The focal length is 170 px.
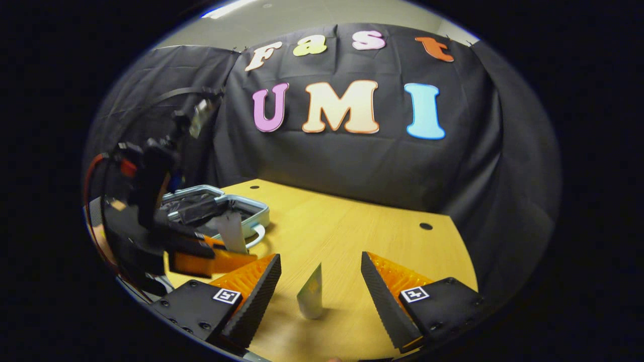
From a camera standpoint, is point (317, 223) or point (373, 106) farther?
point (373, 106)

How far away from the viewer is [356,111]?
636mm

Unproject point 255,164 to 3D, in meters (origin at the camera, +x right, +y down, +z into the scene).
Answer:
(-0.408, -0.144, 0.904)

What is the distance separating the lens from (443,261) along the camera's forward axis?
1.005 ft

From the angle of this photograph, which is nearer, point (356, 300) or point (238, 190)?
point (356, 300)

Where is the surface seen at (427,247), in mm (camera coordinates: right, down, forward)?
(322, 214, 382)

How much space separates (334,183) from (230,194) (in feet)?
1.559

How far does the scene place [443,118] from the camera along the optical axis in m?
0.497

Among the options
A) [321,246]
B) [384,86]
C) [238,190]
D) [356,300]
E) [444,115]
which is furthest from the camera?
[238,190]

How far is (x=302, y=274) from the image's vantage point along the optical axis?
30.7 centimetres

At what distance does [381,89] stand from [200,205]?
0.914 metres

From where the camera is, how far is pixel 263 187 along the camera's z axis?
2.790 ft

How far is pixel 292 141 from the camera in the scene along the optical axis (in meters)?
0.781

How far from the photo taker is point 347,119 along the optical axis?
0.660 metres

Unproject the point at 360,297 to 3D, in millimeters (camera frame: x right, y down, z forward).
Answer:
(76, 255, 242)

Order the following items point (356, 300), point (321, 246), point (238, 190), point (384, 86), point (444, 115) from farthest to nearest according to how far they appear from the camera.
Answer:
point (238, 190) > point (384, 86) > point (444, 115) > point (321, 246) > point (356, 300)

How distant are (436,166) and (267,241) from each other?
721mm

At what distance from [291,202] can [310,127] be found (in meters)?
0.413

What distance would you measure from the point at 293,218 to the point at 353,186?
0.337 m

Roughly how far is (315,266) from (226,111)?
1212mm

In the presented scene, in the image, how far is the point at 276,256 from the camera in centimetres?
13.8

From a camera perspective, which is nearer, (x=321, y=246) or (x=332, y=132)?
(x=321, y=246)

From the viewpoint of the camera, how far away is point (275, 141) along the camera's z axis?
810mm
